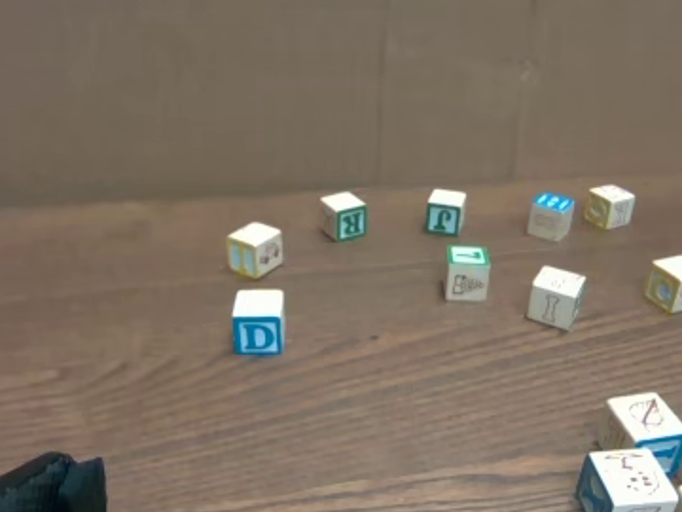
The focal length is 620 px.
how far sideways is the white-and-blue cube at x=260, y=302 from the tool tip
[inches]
About 3.1 in left.
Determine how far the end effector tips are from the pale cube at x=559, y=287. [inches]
Looks like 13.6 in.
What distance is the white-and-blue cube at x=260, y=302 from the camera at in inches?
Looks like 15.2 in.
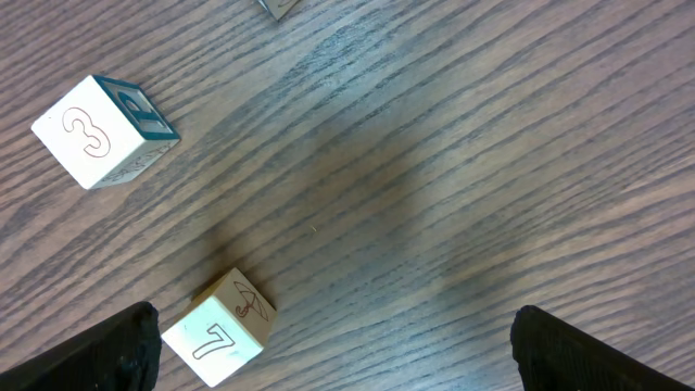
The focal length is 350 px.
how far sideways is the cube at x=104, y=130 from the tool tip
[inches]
About 3.3 in left.
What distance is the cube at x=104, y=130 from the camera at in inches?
Looks like 4.8 in.
